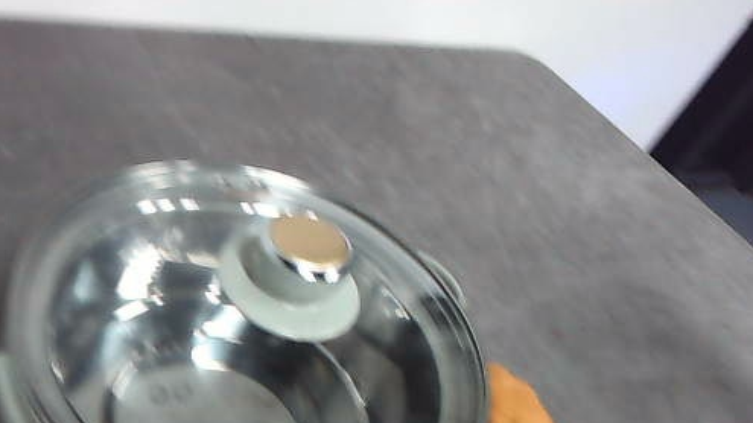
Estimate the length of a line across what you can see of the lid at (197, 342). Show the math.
True size ≈ 24.1 cm
Edges: (8, 342), (473, 342)
Size in pixels = 473 - 8 = 465 px
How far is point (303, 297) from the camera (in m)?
0.30
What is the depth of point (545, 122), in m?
0.98
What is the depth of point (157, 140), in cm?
65.0
